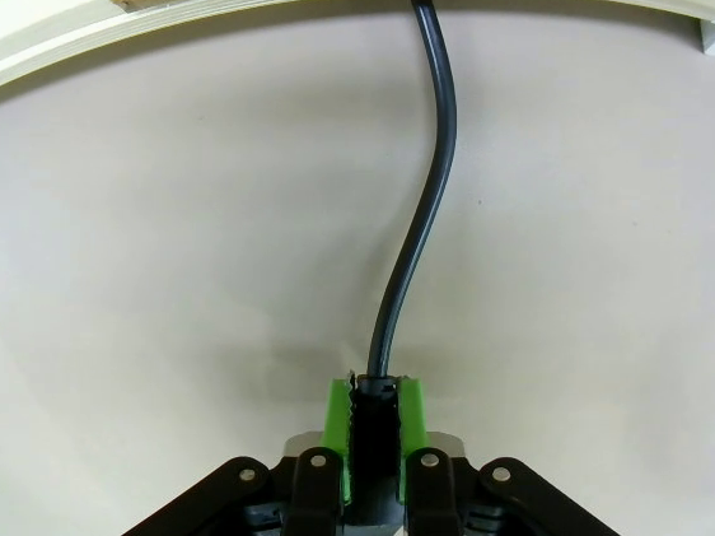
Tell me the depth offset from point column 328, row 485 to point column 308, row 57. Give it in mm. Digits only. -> 57
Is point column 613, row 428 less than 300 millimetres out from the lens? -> yes
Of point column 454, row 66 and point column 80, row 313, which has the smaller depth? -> point column 454, row 66
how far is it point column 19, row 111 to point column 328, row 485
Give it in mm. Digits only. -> 198
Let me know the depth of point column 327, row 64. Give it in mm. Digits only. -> 148
